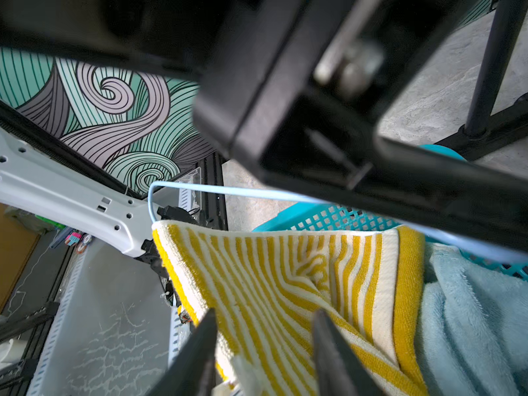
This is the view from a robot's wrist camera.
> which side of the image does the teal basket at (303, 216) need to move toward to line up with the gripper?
left
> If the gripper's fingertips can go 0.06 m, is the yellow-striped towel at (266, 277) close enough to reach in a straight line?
no
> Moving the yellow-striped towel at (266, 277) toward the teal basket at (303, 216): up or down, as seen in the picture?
up
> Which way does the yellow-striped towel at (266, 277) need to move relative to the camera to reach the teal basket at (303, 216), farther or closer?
farther
